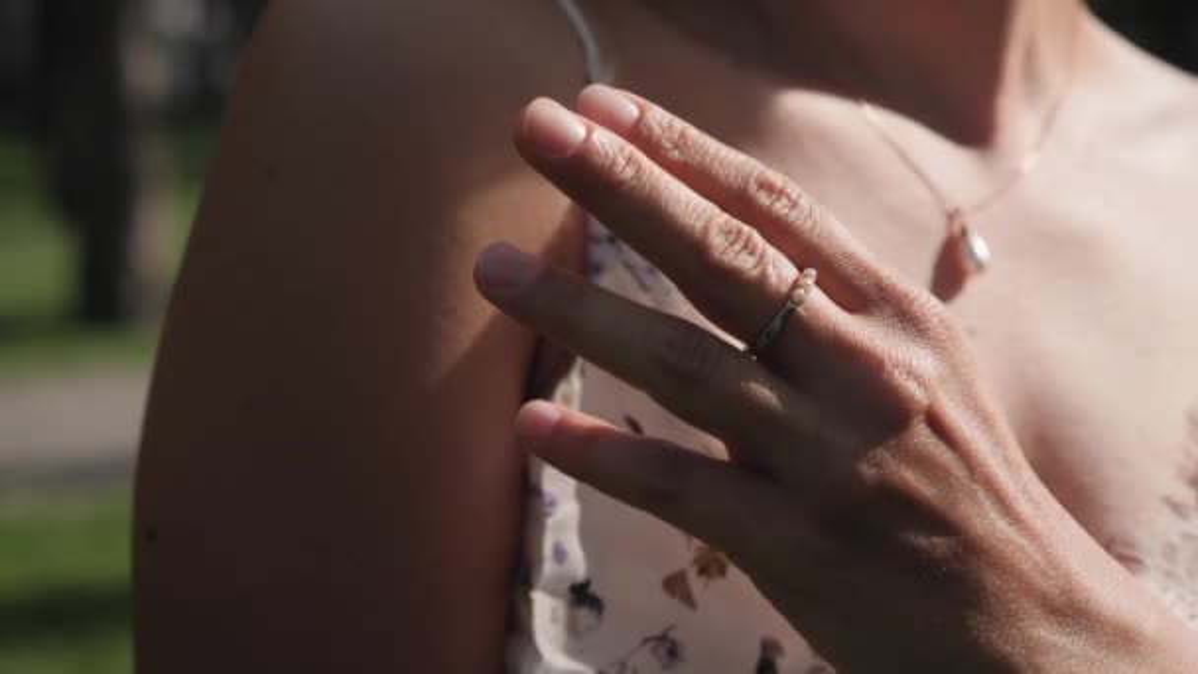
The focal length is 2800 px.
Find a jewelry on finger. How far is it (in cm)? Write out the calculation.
Pixel: (783, 314)
Edge pixels: (751, 355), (814, 270)
Apparent size = √((814 − 751)² + (355 − 270)²) = 106 px
True size ≈ 2.0 cm
Distance from the camera = focal length × true size ÷ apparent size = 2800 × 2.0 ÷ 106 = 52.8 cm
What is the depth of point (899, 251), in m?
0.640
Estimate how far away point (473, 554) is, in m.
0.584
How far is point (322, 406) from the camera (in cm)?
57.0
